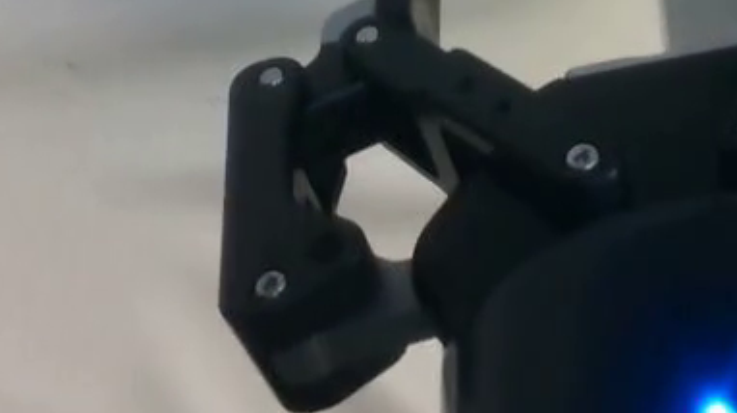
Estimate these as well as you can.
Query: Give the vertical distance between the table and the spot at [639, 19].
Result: 0.0 cm.
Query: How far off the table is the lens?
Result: 45.2 cm.
